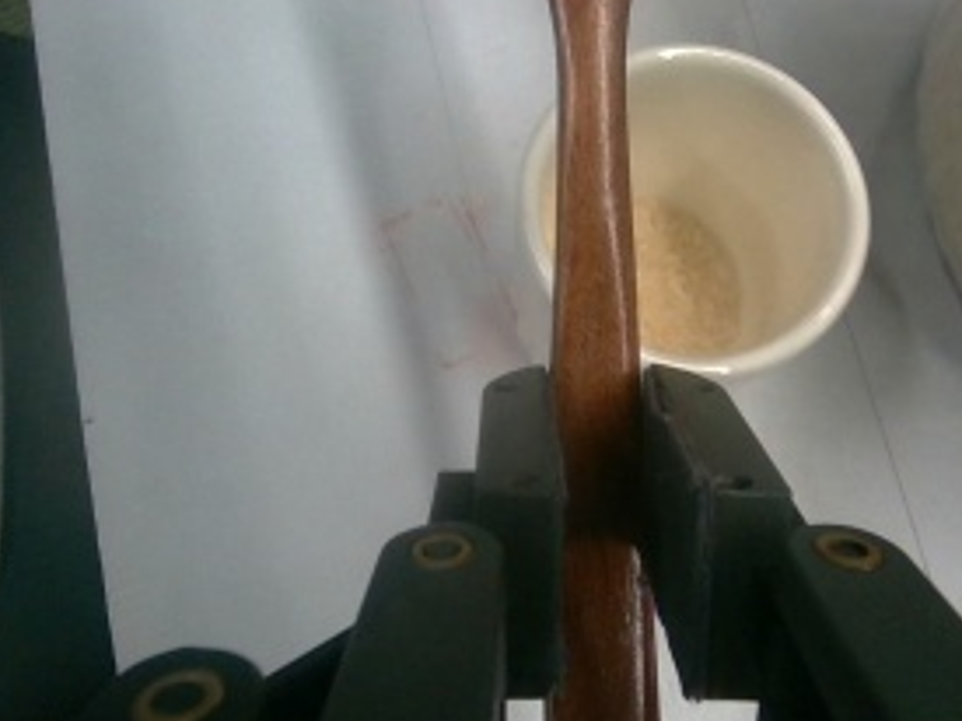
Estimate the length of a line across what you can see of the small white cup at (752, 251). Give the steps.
Real span ≈ 5.9 cm
Edges: (741, 53), (760, 368)
Span in pixels = √((760 - 741)² + (368 - 53)²) = 316 px
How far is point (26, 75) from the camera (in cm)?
31.5
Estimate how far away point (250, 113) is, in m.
0.207
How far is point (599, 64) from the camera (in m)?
0.096
